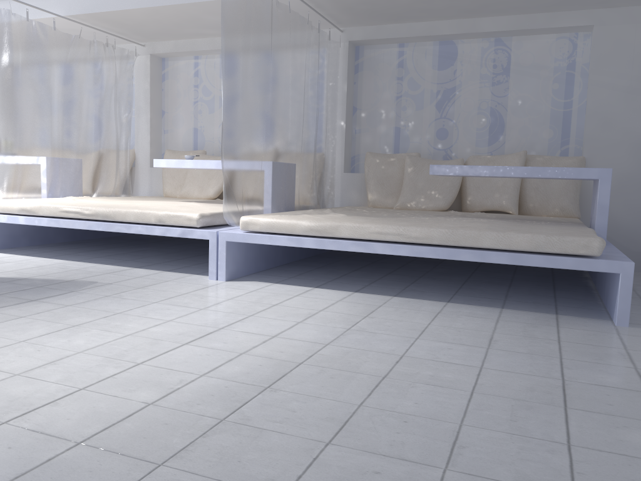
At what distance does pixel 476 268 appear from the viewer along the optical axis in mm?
4185

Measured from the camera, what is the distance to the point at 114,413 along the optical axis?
57.2 inches

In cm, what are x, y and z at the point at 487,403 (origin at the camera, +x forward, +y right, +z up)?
(160, 48, -47)

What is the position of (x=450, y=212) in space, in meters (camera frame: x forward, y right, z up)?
(4.40, 1.03, 0.22)

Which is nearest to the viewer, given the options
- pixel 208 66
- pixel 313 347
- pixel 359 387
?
pixel 359 387

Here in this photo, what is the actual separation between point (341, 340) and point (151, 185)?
434 cm

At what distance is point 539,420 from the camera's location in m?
1.49

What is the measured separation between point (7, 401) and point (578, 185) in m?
4.11

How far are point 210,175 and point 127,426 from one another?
424 cm

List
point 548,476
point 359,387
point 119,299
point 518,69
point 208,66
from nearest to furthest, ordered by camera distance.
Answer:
point 548,476 < point 359,387 < point 119,299 < point 518,69 < point 208,66

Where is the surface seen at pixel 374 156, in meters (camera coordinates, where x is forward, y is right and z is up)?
(4.97, 0.48, 0.75)

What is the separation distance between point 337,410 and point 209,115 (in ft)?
15.9

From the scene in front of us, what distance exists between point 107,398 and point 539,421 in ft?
3.88

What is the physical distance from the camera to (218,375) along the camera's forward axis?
1.75 meters

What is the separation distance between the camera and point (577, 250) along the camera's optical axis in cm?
262

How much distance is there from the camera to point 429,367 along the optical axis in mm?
1899

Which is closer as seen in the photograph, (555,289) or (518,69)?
(555,289)

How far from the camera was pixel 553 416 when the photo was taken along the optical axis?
1526 millimetres

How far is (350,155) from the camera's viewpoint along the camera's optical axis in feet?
17.3

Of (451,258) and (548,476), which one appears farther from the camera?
(451,258)

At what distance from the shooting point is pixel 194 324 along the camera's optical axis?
234cm

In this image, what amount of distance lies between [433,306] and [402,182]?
7.10 ft

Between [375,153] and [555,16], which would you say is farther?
[375,153]
